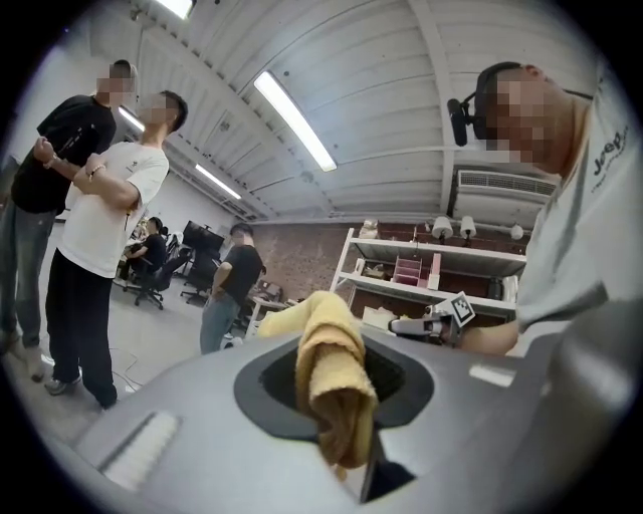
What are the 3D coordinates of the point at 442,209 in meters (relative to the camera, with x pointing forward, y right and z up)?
(1.771, 1.640, 0.633)

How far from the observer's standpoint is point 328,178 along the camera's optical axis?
92.31 inches

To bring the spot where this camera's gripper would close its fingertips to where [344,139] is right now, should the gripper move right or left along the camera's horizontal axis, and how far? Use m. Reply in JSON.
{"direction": "right", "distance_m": 0.220}

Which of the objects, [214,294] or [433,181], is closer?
[214,294]

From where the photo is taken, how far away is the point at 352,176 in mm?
2143

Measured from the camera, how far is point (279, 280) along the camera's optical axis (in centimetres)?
304.8

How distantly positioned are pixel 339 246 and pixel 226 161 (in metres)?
2.895

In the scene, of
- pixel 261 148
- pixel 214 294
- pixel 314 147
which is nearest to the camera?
pixel 214 294

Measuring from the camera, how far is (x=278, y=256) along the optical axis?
3356 mm

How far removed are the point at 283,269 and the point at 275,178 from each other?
186.4 cm

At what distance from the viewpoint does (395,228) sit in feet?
7.390

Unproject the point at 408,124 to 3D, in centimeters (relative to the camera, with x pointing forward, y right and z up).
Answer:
(114.0, 84.0, 131.3)

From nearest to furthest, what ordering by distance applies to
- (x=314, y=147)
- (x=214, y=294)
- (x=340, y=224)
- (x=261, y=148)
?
(x=214, y=294) < (x=314, y=147) < (x=261, y=148) < (x=340, y=224)

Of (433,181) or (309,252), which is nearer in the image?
(433,181)

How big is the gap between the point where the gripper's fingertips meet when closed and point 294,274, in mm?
2883

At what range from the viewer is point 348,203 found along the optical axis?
281.1 cm

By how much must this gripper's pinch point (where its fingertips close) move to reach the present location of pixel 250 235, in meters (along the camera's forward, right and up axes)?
(1.158, -0.671, 0.223)

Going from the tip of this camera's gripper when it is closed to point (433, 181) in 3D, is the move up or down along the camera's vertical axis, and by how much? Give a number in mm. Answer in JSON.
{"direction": "up", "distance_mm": 1019}

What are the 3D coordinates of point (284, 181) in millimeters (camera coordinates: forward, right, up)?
(2727, -782, 1424)

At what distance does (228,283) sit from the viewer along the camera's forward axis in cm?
102.0

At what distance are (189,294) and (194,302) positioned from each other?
0.278 meters

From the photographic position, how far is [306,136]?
1285 millimetres

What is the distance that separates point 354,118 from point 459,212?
170.1 centimetres

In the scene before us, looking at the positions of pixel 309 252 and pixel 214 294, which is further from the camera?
pixel 309 252

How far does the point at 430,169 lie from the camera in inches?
59.03

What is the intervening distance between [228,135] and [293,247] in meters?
2.456

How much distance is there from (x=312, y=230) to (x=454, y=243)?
8.260 ft
